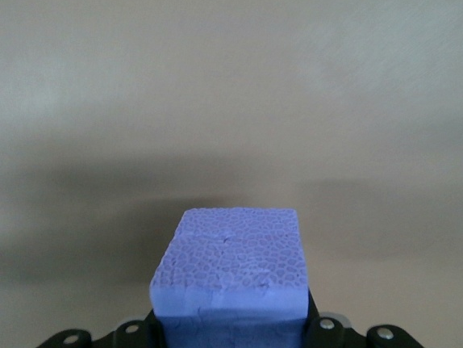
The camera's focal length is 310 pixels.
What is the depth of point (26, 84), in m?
0.276
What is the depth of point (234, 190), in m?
0.291
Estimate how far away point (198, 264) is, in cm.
12.3
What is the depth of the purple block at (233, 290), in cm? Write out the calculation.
Real size ≈ 5.6 cm
Endpoints: (150, 290), (307, 290)
Apparent size = 307 - 150 = 157 px
Depth = focal length × real size / apparent size = 310 × 5.6 / 157 = 11.1 cm
